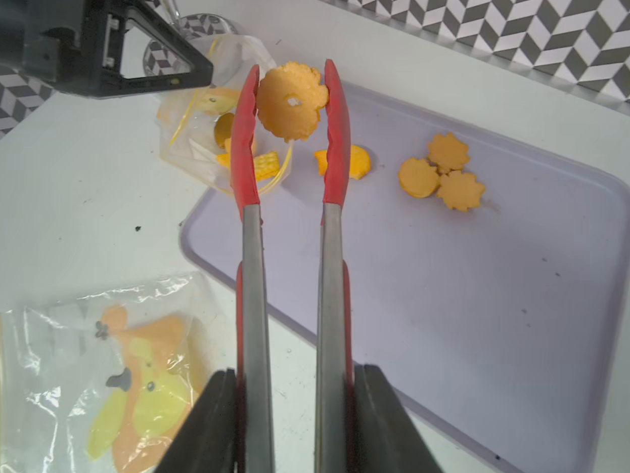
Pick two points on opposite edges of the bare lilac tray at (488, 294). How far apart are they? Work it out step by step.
Real size: about 27.4 cm
Edge pixels: (439, 428), (496, 134)
Size in pixels = sqrt((496 - 439)^2 + (428 - 134)^2) = 299 px
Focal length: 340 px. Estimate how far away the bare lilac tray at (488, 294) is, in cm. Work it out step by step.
Depth = focal length * real size / size in pixels = 340 * 27.4 / 299 = 31.2 cm
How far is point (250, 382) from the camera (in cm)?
8.8
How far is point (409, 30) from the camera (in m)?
0.472
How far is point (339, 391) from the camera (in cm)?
9.2
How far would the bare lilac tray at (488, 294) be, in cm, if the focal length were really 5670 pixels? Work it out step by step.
Depth = focal length * real size / size in pixels = 5670 * 27.4 / 299 = 519.6 cm
